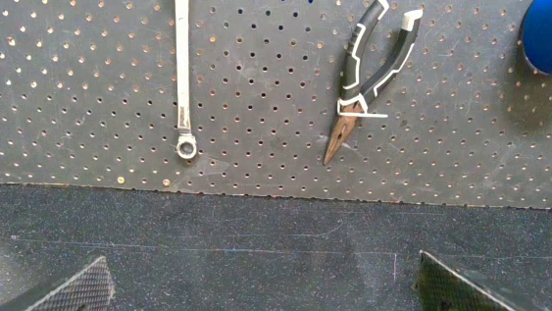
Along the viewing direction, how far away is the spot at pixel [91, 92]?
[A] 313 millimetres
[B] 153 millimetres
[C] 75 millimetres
A

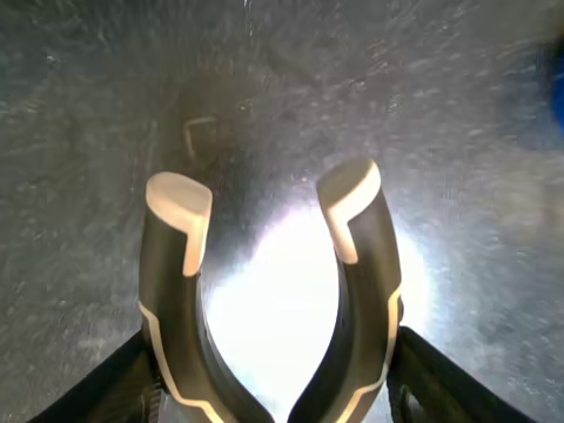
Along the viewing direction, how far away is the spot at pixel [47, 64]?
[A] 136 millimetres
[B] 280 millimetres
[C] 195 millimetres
C

